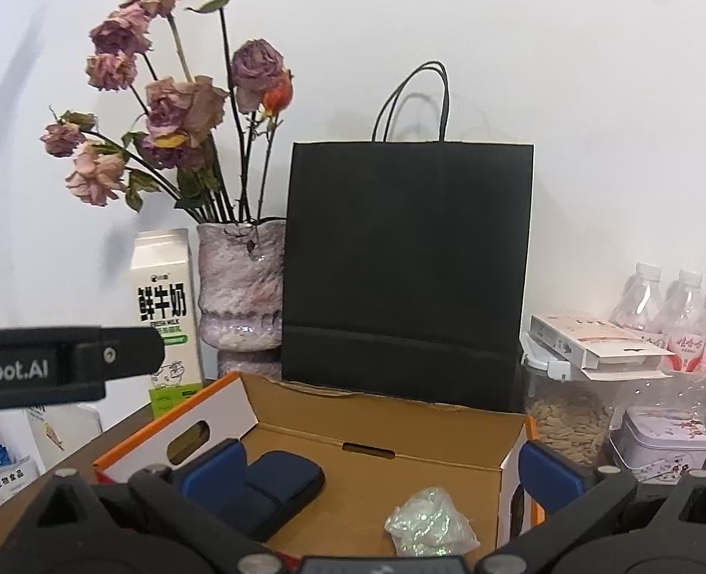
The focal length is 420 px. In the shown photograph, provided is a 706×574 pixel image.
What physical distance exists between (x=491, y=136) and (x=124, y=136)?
1.449 feet

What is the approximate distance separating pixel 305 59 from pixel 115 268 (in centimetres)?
48.4

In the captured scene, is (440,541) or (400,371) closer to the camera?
(440,541)

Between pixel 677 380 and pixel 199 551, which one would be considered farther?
pixel 677 380

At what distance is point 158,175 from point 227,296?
177mm

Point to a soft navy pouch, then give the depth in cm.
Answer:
(281, 487), 31.6 cm

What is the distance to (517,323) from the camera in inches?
14.25

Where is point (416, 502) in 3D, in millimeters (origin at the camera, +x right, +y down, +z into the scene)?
(44, 153, 268)

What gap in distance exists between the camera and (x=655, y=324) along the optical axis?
15.85 inches

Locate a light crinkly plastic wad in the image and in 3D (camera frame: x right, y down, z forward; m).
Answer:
[427, 524], at (0.049, 0.160, 0.247)

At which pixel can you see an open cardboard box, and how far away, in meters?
(383, 433), 0.411 meters

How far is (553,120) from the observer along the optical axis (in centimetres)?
42.6

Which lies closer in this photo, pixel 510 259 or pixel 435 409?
pixel 510 259

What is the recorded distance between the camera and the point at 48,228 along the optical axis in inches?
28.98

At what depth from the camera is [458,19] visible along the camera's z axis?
43.6 centimetres

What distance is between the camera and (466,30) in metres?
0.437

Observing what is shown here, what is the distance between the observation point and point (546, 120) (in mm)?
429

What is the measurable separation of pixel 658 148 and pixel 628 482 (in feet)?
1.608

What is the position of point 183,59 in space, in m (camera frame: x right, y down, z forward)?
(-0.196, -0.265, 0.399)

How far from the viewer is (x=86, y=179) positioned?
14.46 inches
